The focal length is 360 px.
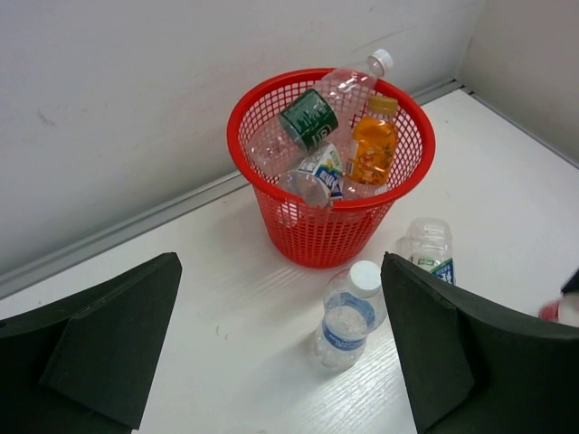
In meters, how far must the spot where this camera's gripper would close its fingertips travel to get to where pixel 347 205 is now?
0.232

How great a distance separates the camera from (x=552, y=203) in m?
0.647

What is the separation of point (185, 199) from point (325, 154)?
30.5 cm

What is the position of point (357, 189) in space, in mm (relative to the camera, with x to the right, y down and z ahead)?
(93, -40, 506)

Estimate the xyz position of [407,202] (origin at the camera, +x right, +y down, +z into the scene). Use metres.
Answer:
(0.209, -0.026, 0.645)

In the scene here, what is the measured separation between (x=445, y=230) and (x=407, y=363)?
18.47 inches

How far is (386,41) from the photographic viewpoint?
708mm

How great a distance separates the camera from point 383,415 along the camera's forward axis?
447 mm

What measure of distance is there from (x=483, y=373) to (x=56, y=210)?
0.650 meters

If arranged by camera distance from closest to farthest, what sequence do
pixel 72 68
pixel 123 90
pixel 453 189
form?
pixel 72 68, pixel 123 90, pixel 453 189

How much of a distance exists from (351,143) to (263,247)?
0.726 feet

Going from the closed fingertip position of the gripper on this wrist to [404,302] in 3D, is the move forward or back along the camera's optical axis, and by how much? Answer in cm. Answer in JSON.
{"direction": "back", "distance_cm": 3.0}

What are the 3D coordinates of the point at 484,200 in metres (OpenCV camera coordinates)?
(0.354, -0.032, 0.651)

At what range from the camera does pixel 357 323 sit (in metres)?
0.372

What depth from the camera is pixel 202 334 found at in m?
0.503

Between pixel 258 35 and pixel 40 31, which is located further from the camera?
pixel 258 35

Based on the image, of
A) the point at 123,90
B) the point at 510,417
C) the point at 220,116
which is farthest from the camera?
the point at 220,116

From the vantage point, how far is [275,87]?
49.3 centimetres

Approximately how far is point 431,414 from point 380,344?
1.402ft

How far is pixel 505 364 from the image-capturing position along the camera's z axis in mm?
63

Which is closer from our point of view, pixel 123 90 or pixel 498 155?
pixel 123 90

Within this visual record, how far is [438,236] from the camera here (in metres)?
0.531

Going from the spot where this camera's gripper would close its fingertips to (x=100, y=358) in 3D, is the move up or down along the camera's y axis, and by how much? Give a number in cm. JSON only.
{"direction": "down", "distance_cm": 1.8}

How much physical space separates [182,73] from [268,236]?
286 mm

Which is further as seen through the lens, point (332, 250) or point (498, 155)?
point (498, 155)

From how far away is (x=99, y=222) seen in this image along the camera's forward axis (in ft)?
2.061

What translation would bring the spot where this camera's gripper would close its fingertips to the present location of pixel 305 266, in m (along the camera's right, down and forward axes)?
(0.026, 0.059, 0.416)
